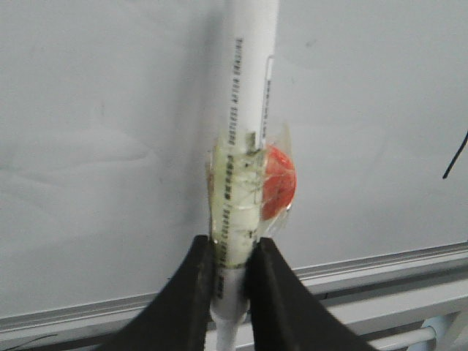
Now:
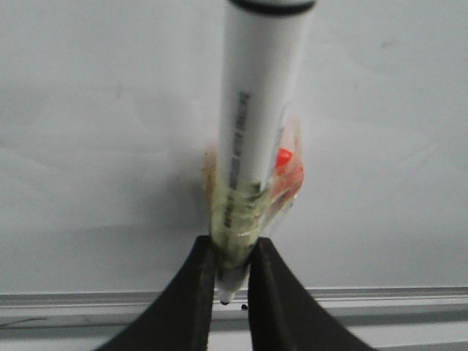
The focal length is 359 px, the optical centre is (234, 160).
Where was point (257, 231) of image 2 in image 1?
moved
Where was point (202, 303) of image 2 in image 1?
on the gripper
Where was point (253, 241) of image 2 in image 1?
moved
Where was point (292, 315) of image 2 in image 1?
on the gripper
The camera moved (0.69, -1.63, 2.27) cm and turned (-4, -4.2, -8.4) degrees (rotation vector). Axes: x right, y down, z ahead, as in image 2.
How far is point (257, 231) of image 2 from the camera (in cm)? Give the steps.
Same point in image 1: it moved, so can't triangulate
Estimated depth ≈ 10.5 cm
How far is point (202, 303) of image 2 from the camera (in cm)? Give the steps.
Same point in image 1: it moves with the camera, so can't triangulate
Estimated depth ≈ 7.7 cm
